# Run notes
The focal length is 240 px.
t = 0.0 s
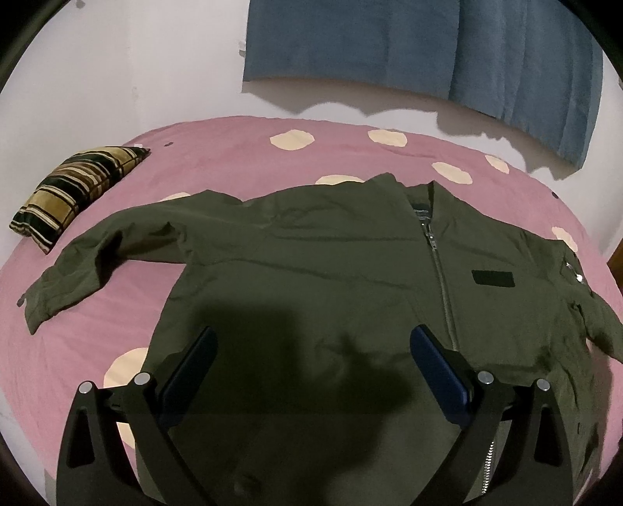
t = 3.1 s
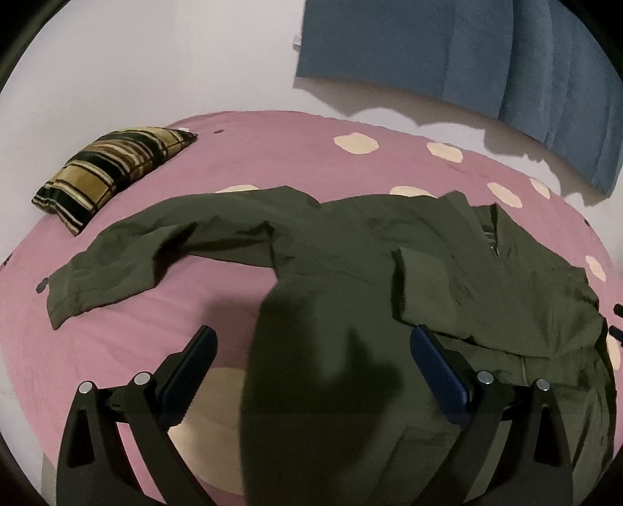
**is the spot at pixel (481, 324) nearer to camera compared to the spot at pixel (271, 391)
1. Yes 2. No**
2.

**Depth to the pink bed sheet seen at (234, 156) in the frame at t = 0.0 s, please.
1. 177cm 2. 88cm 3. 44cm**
3.

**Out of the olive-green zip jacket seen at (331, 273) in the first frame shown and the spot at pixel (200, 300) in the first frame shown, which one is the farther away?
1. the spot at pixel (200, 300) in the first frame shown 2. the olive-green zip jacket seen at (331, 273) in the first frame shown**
2.

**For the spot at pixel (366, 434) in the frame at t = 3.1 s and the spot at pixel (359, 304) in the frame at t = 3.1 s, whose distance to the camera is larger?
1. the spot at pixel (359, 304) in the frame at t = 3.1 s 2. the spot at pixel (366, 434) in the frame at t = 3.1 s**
1.

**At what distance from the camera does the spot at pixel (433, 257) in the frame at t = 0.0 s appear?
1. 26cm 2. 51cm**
1.

